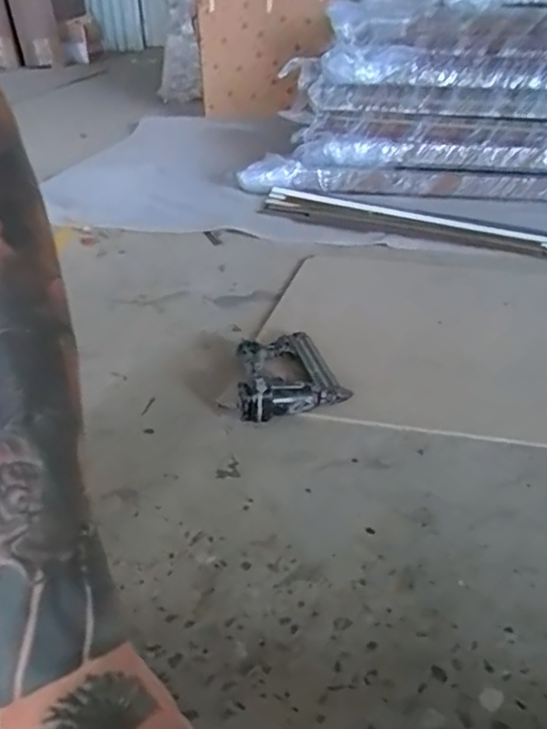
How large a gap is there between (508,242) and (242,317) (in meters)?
0.71

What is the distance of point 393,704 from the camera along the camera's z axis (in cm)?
56.7

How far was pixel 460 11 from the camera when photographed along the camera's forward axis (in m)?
1.60

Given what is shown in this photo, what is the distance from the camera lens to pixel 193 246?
148.0cm

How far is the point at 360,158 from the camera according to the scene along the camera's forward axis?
175.1cm

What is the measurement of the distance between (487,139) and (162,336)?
1.14 m

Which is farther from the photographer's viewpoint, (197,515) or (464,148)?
(464,148)

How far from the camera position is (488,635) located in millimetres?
624

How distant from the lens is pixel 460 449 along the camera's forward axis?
0.86 meters

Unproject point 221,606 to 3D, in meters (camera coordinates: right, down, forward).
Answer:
(-0.057, 0.264, 0.665)

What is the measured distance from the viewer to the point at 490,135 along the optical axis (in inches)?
70.41

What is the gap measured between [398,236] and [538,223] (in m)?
0.55

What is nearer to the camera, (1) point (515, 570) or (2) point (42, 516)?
(2) point (42, 516)

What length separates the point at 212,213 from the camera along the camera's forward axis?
189.8 centimetres

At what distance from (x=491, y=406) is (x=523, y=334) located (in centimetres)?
17.2

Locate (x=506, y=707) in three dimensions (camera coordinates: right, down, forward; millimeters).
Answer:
(219, 323, 567)

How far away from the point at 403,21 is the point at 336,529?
63.10 inches

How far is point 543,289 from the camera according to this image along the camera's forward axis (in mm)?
1298

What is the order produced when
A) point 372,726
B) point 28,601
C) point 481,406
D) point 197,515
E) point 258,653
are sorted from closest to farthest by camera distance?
point 28,601 < point 372,726 < point 258,653 < point 197,515 < point 481,406

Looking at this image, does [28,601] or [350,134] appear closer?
[28,601]

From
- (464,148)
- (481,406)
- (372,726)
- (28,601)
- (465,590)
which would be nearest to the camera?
(28,601)

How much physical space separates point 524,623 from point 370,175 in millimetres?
1385

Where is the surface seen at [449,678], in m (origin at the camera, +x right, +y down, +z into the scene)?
(0.171, 0.305, 0.586)
